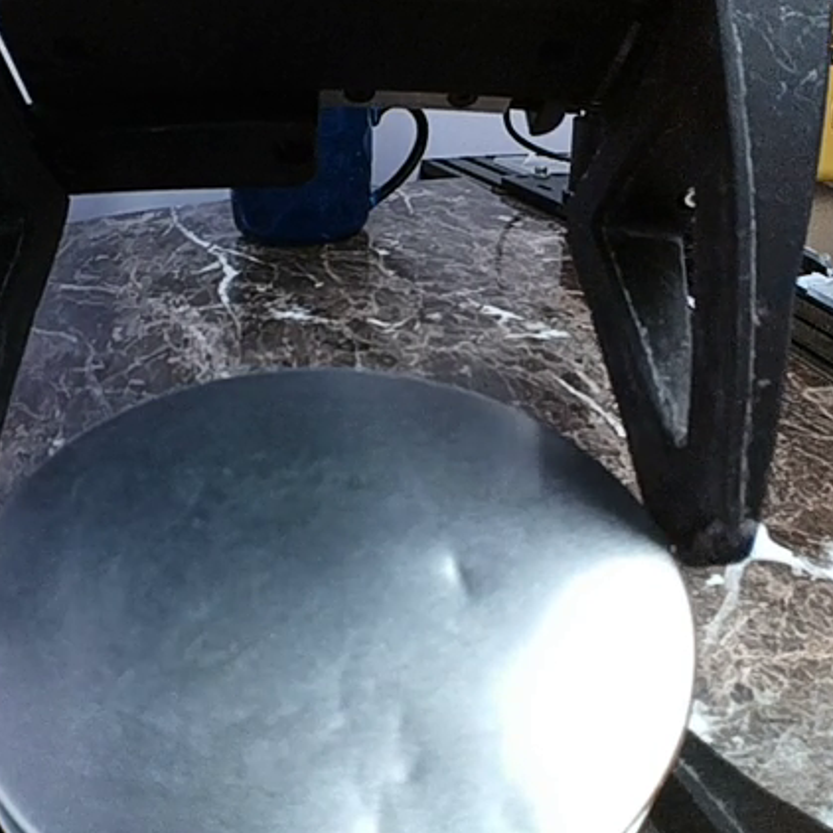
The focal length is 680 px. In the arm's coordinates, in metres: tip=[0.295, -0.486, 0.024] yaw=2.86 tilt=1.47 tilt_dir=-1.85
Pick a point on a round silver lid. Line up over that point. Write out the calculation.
Round silver lid: at (297, 606)
Spot straight below the gripper: (334, 731)
Offset right in the picture ≈ -0.004 m
Offset up in the picture ≈ -0.009 m (as if seen from straight overhead; perspective puts the point's pixel above the landing spot)
Picture right, in the arm's axes = (cos(yaw), sin(yaw)) = (cos(2.86), sin(2.86)) = (-0.961, 0.278)
Picture up, in the arm's axes = (-sin(yaw), cos(yaw)) = (-0.278, -0.961)
Move = offset right × picture right + offset up × picture up = -0.004 × (-0.961, 0.278) + (-0.009) × (-0.278, -0.961) = (0.006, 0.008) m
Goal = tip + move = (0.295, -0.486) + (0.006, 0.008) = (0.301, -0.478) m
Distance to move = √(0.006² + 0.008²) = 0.010 m
Lined up before the move (within 0.02 m)? 0.010 < 0.02, so yes
